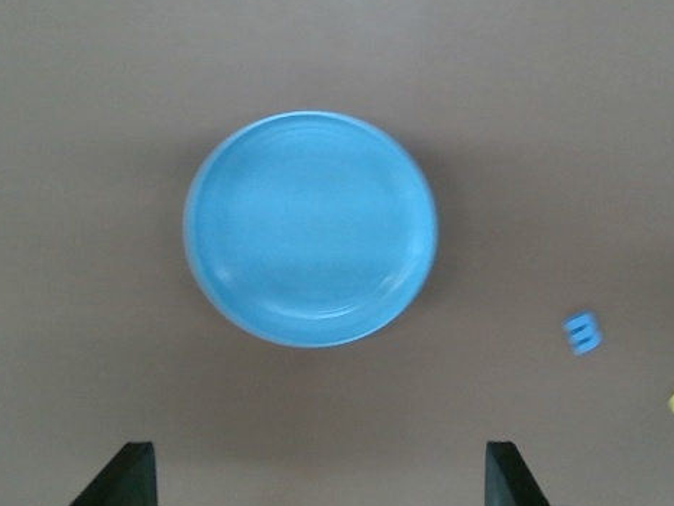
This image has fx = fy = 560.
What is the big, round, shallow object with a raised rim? A blue plate
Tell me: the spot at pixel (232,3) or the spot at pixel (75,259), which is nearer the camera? the spot at pixel (232,3)
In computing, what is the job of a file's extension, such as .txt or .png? It indicates what type of file it is, which helps the computer choose a program to open it.
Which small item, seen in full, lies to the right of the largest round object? A blue letter-shaped piece
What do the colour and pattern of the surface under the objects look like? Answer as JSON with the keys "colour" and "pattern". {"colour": "greyish brown", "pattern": "plain"}
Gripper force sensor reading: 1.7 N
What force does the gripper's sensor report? The gripper's sensor reports a force of 1.7 N.
